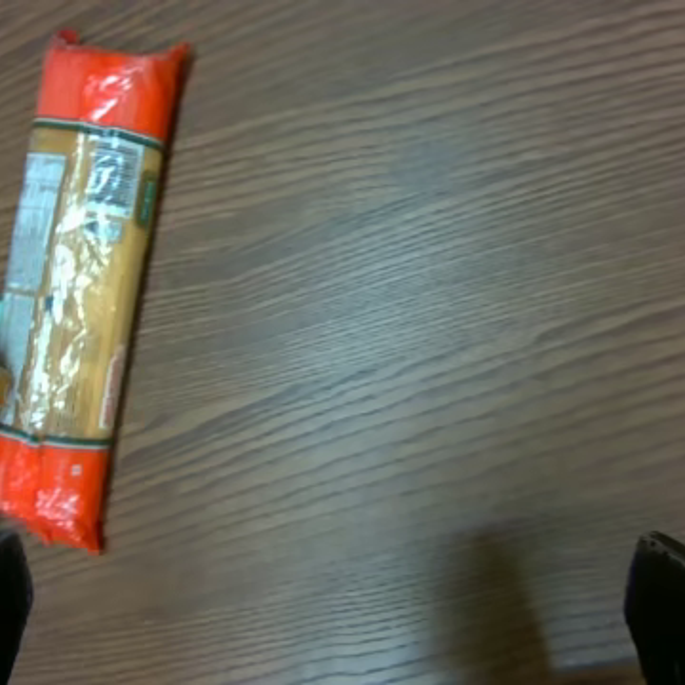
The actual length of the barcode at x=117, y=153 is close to 4.2 cm.
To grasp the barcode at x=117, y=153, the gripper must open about 2.7 cm.
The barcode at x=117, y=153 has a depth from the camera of 35.3 cm.
